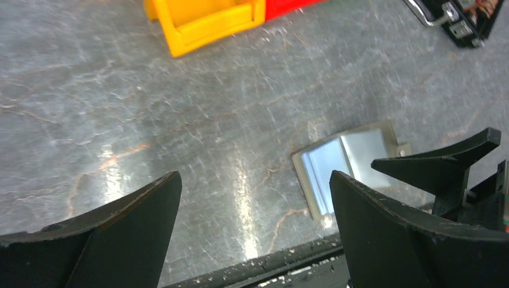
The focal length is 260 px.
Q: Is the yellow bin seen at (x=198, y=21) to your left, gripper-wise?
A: yes
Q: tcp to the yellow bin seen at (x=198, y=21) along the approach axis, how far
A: About 7.4 in, forward only.
